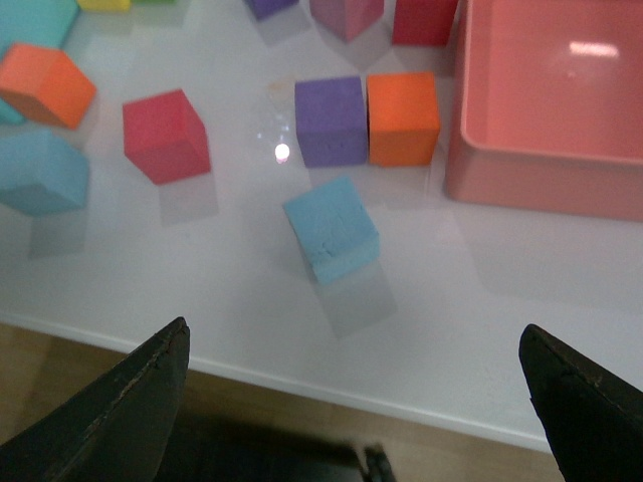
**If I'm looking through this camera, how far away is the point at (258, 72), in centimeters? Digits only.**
45.4

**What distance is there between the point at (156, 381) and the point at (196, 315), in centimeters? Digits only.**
29.3

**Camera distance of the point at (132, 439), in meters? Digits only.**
0.074

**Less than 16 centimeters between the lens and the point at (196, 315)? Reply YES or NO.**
NO

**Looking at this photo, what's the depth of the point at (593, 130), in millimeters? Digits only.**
392

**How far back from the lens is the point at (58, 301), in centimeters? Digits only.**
37.7

